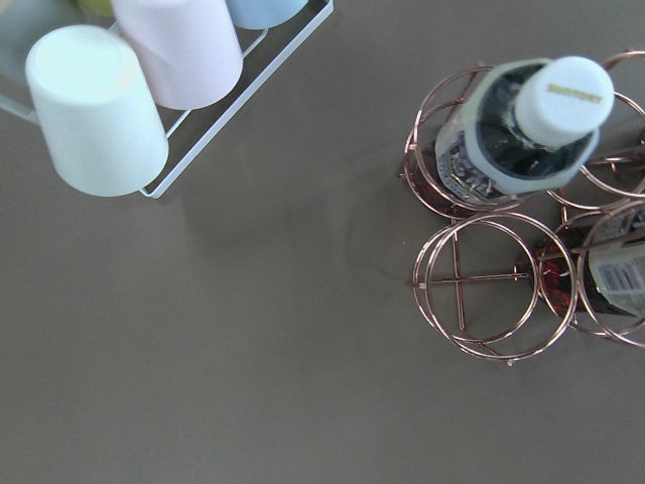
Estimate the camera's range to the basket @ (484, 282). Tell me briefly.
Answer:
The depth of the basket @ (484, 282) is 0.377 m.
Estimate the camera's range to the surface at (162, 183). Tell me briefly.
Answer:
The depth of the surface at (162, 183) is 0.394 m.
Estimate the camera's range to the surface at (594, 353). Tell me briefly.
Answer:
The depth of the surface at (594, 353) is 0.370 m.
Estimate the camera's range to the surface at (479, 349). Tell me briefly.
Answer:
The depth of the surface at (479, 349) is 0.374 m.
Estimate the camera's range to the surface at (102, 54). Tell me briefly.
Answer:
The depth of the surface at (102, 54) is 0.237 m.
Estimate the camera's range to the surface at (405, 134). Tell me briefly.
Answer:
The depth of the surface at (405, 134) is 0.384 m.
